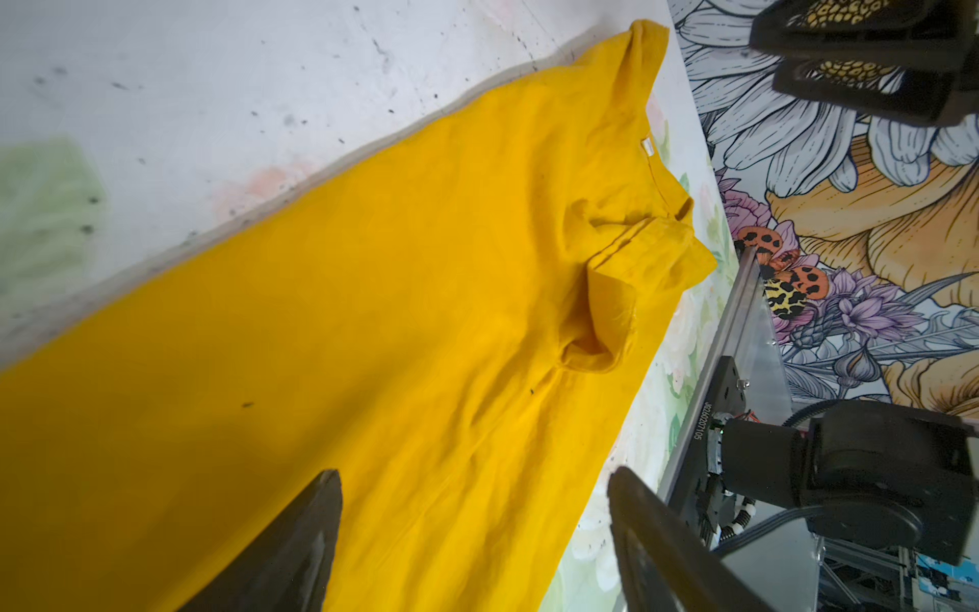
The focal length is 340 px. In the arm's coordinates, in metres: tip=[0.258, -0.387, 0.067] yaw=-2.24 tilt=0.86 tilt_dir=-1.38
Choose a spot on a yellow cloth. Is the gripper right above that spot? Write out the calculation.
Yellow cloth: pixel (389, 338)
Spot straight below the gripper: (396, 452)
Offset right in the image: about -0.005 m
Offset up in the image: about 0.040 m
Image right, in the arm's axes = (cos(yaw), sin(yaw)) = (cos(-2.24), sin(-2.24)) = (-0.620, -0.784)
Image up, in the arm's axes = (-sin(yaw), cos(yaw)) = (0.784, -0.620)
Move = offset right * image right + offset up * image up = -0.005 * (-0.620, -0.784) + 0.040 * (0.784, -0.620) = (0.034, -0.021) m
Target = tip + move = (0.258, -0.387) + (0.034, -0.021) = (0.292, -0.408) m
Distance to move = sqrt(0.034^2 + (-0.021)^2) = 0.040 m
Lined up (within 0.02 m)? 0.040 >= 0.02, so no
